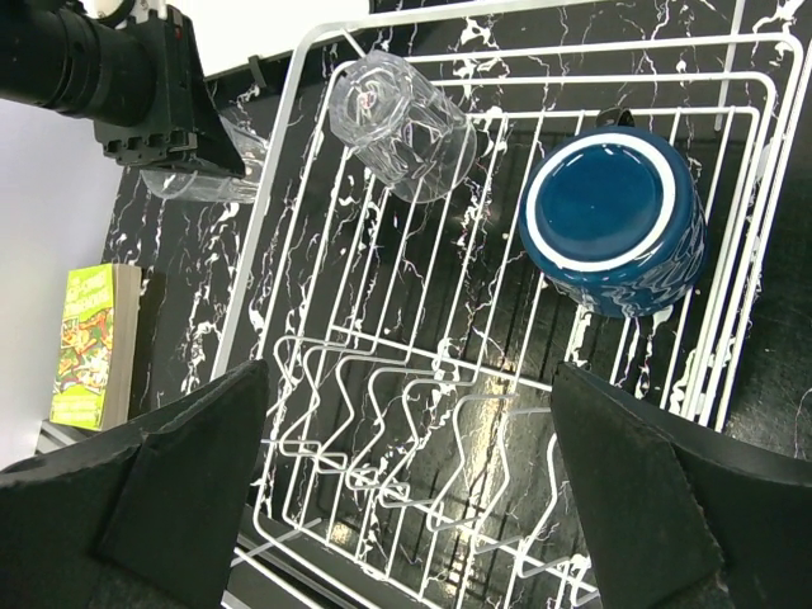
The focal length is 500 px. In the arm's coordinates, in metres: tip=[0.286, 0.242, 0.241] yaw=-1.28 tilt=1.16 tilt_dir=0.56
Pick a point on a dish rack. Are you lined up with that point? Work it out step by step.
Dish rack: at (410, 406)
Spot straight below the gripper: (578, 396)
Error right in the picture ≈ -0.133 m
Error up in the picture ≈ -0.004 m
Picture right, in the arm's axes = (cos(yaw), sin(yaw)) = (cos(-1.28), sin(-1.28)) = (0.287, -0.958)
Picture up, in the arm's axes = (-sin(yaw), cos(yaw)) = (0.958, 0.287)
Move = error right · picture right + error up · picture up = -0.133 · (0.287, -0.958) + (-0.004) · (0.958, 0.287) = (-0.042, 0.126) m
Goal = tip + move = (0.286, 0.242) + (-0.042, 0.126) = (0.244, 0.368) m
Length of the move = √((-0.042)² + 0.126²) = 0.133 m
Lined up (within 0.02 m)? 0.133 ≥ 0.02, so no
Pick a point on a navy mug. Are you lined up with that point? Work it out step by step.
Navy mug: at (613, 229)
Spot straight below the gripper: (578, 396)
Error right in the picture ≈ 0.047 m
Error up in the picture ≈ 0.075 m
Picture right, in the arm's axes = (cos(yaw), sin(yaw)) = (cos(-1.28), sin(-1.28)) = (0.287, -0.958)
Picture up, in the arm's axes = (-sin(yaw), cos(yaw)) = (0.958, 0.287)
Move = error right · picture right + error up · picture up = 0.047 · (0.287, -0.958) + 0.075 · (0.958, 0.287) = (0.085, -0.024) m
Goal = tip + move = (0.286, 0.242) + (0.085, -0.024) = (0.371, 0.218) m
Length of the move = √(0.085² + (-0.024)²) = 0.088 m
Lined up (within 0.02 m)? 0.088 ≥ 0.02, so no
